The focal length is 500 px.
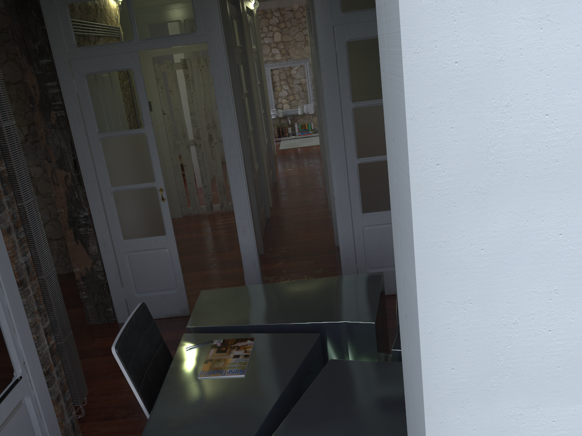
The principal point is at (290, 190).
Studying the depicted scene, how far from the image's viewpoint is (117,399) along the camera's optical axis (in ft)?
10.8

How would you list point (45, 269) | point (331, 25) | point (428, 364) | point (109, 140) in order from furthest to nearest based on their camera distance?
point (109, 140), point (331, 25), point (45, 269), point (428, 364)

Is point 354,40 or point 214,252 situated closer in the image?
point 354,40

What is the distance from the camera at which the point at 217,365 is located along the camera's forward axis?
238cm

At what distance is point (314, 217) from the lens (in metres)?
6.33

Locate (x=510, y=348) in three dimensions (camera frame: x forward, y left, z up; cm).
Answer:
(104, -45, -33)

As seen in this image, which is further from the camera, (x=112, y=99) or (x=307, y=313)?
(x=112, y=99)

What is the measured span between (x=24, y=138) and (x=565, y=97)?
5.34m

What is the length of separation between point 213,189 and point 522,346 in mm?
7485

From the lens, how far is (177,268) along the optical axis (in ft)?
13.6

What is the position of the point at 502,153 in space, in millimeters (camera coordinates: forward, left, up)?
(932, -392, 67)

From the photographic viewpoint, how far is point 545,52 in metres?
0.88

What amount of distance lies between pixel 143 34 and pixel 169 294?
2.09 meters

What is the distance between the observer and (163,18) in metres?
3.63

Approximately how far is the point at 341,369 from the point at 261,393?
37 centimetres

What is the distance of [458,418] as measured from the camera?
3.58 ft

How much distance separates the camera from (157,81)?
655 cm

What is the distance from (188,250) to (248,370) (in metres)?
3.58

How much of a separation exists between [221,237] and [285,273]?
1455 mm

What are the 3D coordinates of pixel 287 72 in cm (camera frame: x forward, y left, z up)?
(1192, 9, 277)

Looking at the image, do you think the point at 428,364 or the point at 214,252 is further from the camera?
the point at 214,252

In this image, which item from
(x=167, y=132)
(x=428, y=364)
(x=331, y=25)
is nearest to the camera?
(x=428, y=364)

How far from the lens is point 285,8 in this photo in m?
11.5
